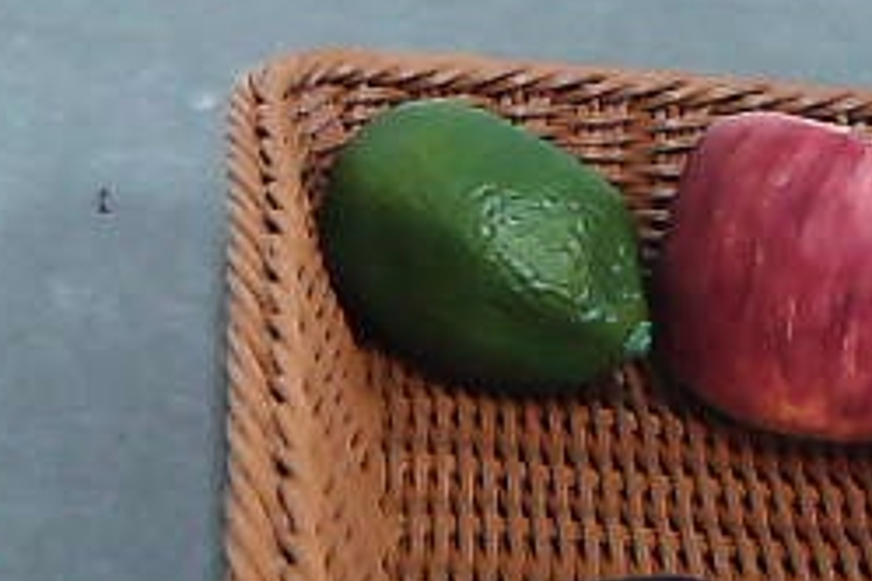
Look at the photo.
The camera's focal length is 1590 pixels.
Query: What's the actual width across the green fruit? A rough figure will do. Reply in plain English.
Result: The true width of the green fruit is 6 centimeters.
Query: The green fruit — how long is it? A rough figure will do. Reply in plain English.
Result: Based on the photo, the length of the green fruit is estimated at 8 centimeters.
